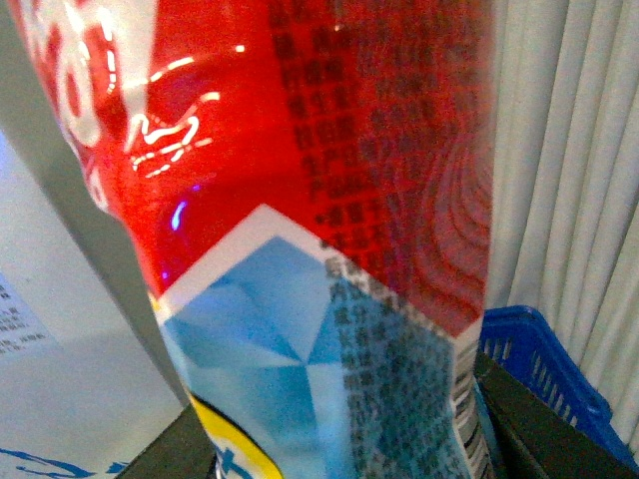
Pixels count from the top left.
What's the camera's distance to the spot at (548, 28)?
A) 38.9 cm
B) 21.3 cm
A
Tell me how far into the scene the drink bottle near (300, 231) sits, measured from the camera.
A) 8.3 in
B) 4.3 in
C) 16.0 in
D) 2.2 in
D
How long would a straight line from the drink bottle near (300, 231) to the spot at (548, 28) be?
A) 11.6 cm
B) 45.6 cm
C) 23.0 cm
B
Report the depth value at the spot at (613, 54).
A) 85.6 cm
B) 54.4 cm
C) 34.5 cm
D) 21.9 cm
C
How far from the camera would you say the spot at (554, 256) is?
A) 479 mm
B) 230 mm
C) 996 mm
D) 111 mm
A
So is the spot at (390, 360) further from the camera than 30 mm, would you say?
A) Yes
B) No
A
